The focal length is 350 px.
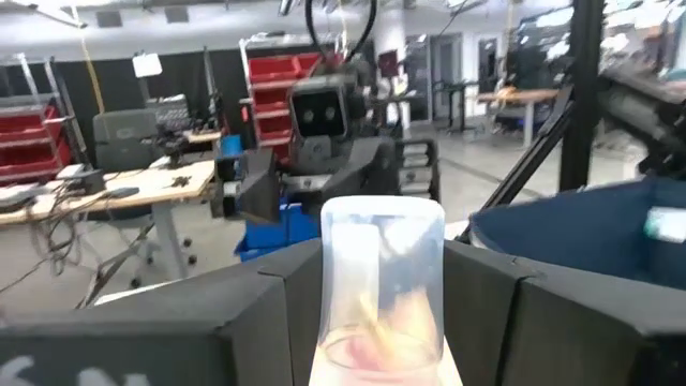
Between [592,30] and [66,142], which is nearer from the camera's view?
[592,30]

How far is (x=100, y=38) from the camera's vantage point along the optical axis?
3481 millimetres

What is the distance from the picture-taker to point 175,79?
11.522 ft

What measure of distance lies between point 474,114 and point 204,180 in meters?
4.034

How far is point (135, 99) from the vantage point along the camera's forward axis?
3513 mm

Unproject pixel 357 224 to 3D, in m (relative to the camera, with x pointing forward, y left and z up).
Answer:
(0.093, -0.003, -0.008)

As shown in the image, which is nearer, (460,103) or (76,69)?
(76,69)

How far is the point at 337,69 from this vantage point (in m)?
0.311

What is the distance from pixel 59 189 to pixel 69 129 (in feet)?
7.807

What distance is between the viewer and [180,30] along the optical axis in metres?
3.691

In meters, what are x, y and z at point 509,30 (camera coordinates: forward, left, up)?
(4.537, -2.160, 2.179)

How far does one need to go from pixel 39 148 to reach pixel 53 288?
1.885 meters

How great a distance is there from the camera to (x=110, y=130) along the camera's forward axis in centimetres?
222.1

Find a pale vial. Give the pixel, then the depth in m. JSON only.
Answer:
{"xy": [383, 290], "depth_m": 0.090}

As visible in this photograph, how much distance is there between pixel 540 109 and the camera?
4518 mm

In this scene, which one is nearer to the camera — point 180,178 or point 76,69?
point 180,178

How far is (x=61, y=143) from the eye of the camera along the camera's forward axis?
3.374 metres

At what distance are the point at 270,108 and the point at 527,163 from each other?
134.66 inches
